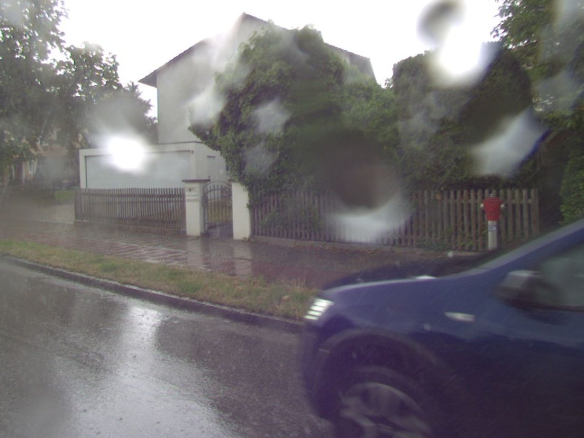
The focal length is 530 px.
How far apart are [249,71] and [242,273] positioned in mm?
4240

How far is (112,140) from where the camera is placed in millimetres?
27235

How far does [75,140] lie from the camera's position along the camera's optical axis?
26.5 meters

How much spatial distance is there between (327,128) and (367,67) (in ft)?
6.28

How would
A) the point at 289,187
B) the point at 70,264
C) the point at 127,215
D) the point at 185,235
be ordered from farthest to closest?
1. the point at 127,215
2. the point at 185,235
3. the point at 289,187
4. the point at 70,264

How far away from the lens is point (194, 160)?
23.0 m

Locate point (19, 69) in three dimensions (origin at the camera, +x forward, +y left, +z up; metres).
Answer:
(28.02, 15.41, 8.18)

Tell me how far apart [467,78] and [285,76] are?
3710 mm

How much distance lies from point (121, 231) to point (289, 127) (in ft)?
20.3

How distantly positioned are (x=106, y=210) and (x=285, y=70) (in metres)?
7.31

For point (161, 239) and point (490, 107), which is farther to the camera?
point (161, 239)

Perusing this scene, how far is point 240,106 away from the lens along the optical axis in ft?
36.4

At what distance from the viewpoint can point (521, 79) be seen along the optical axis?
8.39 m

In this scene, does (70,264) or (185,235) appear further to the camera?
(185,235)

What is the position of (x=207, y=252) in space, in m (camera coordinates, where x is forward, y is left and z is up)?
(10.33, 1.68, -0.64)

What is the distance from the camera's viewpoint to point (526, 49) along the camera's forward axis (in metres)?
8.44

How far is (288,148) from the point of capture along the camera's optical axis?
1051cm

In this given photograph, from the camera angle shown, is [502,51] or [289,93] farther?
[289,93]

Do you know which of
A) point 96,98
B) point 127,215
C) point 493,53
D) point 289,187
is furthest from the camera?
point 96,98

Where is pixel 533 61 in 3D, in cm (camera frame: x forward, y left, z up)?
(829, -363, 233)

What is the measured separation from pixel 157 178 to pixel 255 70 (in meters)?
13.6

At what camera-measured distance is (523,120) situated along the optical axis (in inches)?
323

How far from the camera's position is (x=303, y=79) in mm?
10982
